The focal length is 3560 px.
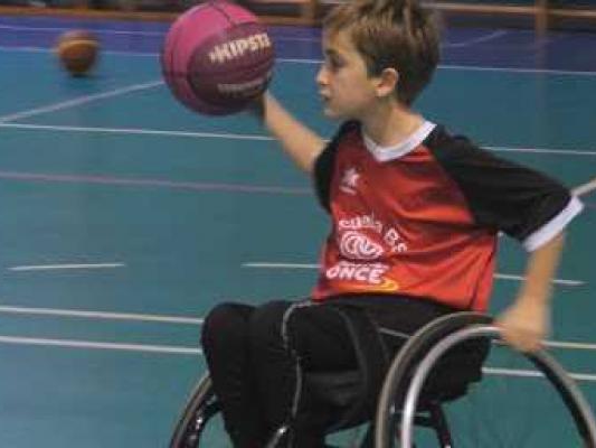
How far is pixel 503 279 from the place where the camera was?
12250 mm

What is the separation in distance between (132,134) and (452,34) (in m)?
12.5

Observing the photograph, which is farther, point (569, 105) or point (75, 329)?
point (569, 105)

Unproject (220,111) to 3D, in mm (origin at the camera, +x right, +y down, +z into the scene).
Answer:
(-152, -222, 7018)

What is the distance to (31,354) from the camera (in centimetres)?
1020

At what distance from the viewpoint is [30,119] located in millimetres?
20019

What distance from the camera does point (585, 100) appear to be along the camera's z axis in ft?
74.0

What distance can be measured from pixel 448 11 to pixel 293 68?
784cm

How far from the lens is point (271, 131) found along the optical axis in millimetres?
7157

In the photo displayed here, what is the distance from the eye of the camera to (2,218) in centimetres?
1441

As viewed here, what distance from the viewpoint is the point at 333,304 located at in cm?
634

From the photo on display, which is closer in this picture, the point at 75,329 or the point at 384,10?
the point at 384,10

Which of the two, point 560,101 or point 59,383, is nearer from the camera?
point 59,383

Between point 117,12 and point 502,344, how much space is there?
1096 inches

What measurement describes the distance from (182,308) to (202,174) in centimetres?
527

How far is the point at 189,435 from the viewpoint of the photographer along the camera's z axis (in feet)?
21.6

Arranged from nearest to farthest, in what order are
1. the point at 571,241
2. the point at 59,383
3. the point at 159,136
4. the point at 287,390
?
the point at 287,390
the point at 59,383
the point at 571,241
the point at 159,136

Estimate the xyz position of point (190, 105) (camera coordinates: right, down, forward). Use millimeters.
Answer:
(-213, -235, 7077)

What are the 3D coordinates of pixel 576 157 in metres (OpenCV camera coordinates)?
(1.41, -0.34, 18.00)

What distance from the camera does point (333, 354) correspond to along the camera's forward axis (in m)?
6.17

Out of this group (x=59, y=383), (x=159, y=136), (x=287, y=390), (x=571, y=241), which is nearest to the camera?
(x=287, y=390)

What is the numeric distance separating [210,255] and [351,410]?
6.91 m

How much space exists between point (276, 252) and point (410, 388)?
7.31 m
